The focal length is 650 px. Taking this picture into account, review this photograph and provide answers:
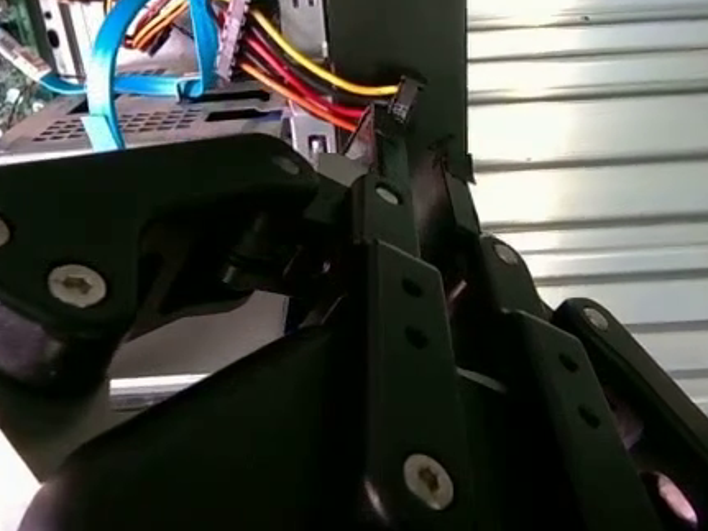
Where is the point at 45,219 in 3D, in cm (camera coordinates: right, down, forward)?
(-3.6, -0.5, 7.6)

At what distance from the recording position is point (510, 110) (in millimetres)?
359

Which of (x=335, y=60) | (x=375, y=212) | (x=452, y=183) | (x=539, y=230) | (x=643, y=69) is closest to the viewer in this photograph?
(x=375, y=212)

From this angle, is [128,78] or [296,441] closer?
[296,441]

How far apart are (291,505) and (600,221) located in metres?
0.36

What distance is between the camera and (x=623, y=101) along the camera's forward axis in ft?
1.17

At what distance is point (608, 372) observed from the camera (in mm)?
113

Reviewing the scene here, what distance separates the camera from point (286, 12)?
170 millimetres

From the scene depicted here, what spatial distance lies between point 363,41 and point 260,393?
4.69 inches

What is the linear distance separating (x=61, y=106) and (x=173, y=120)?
0.07 m

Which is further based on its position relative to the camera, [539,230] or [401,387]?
[539,230]

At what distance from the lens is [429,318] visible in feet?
0.30

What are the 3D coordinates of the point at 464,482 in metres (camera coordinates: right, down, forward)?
(0.011, 0.022, 0.070)

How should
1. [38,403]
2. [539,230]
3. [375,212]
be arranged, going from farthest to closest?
[539,230] → [375,212] → [38,403]

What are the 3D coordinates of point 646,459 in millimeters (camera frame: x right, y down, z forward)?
(46, 30, 104)

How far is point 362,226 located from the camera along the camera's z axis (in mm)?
112

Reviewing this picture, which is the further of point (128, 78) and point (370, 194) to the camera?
point (128, 78)

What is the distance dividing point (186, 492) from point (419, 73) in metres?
0.14

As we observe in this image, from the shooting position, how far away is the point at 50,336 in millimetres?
66

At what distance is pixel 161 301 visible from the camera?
10.0cm

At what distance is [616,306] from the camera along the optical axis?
0.43 m

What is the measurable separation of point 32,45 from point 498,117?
0.823ft

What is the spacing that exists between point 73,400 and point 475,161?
32.7cm
